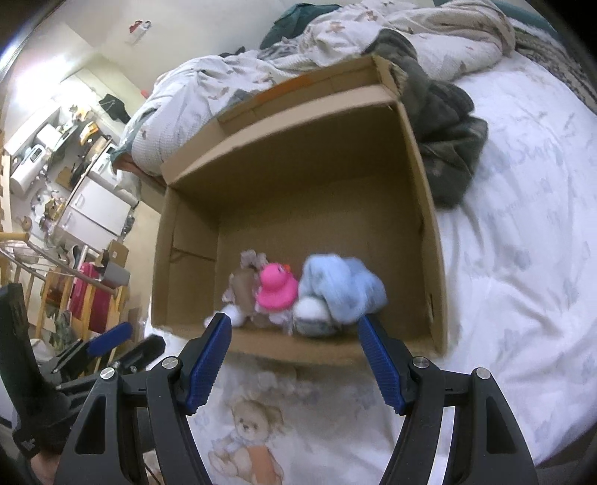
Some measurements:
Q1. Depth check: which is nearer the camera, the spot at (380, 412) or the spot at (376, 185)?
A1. Closer: the spot at (380, 412)

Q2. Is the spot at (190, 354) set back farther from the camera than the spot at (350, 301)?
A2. No.

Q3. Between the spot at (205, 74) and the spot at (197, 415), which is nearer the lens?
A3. The spot at (197, 415) is nearer the lens.

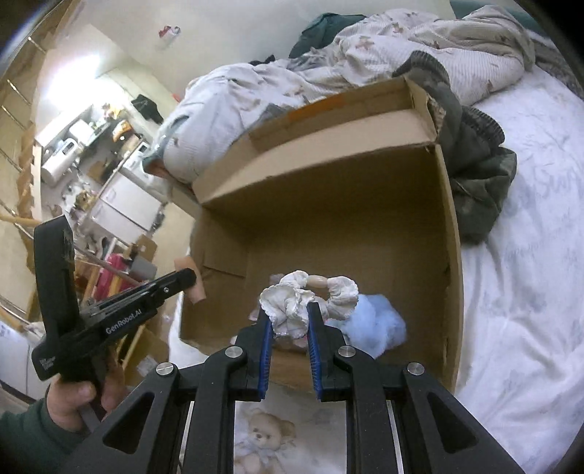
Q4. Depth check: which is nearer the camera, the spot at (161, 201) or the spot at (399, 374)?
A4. Closer: the spot at (399, 374)

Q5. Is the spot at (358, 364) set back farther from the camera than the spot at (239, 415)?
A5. No.

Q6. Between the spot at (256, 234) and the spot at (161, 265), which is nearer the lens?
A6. The spot at (256, 234) is nearer the lens.

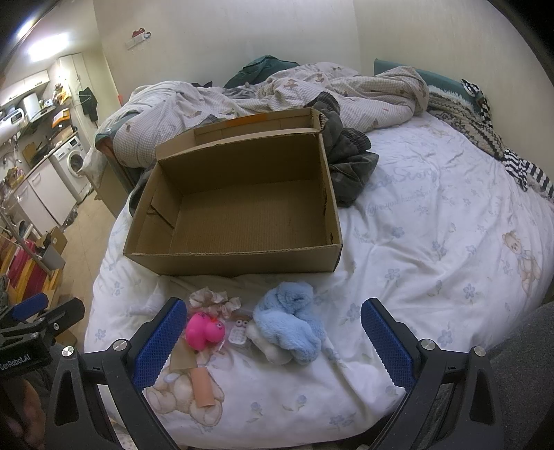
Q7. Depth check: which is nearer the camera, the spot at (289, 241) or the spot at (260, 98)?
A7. Closer: the spot at (289, 241)

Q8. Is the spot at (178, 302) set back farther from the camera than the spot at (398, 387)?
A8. No.

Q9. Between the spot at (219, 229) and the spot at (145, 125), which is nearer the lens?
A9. The spot at (219, 229) is nearer the lens.

